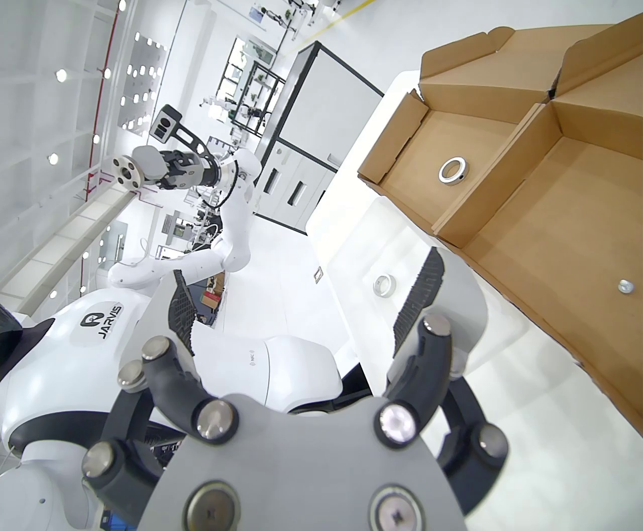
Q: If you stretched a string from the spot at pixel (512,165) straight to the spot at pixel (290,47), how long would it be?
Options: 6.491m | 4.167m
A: 6.491m
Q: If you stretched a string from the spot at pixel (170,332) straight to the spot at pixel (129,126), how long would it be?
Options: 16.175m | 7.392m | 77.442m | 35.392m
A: 7.392m
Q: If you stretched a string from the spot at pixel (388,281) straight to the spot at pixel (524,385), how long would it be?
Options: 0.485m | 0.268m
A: 0.268m
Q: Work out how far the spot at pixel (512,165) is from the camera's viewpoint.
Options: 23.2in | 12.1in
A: 12.1in
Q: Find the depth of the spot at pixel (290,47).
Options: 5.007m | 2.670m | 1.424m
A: 5.007m
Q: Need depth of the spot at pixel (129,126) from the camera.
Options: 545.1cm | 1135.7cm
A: 545.1cm
